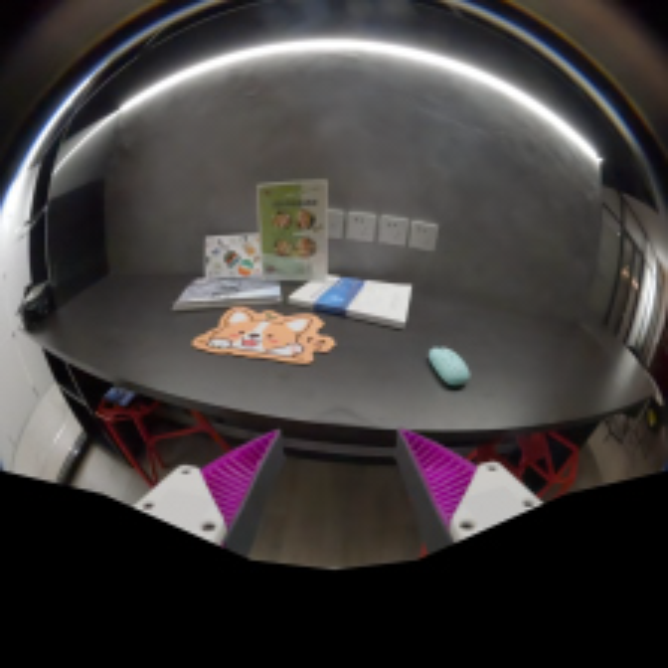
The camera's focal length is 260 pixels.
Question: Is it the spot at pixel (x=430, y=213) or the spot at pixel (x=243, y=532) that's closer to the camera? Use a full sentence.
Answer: Looking at the spot at pixel (x=430, y=213) and the spot at pixel (x=243, y=532), what sits nearer the lens is the spot at pixel (x=243, y=532).

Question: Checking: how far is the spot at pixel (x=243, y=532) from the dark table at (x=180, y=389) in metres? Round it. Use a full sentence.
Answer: The dark table at (x=180, y=389) lies at a distance from the spot at pixel (x=243, y=532) of about 0.37 m.

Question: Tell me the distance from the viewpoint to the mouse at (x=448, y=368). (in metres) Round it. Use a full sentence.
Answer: The distance from the camera to the mouse at (x=448, y=368) is 0.43 m.

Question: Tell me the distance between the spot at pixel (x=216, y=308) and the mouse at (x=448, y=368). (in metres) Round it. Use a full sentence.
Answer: The actual distance between the spot at pixel (x=216, y=308) and the mouse at (x=448, y=368) is close to 0.56 m.

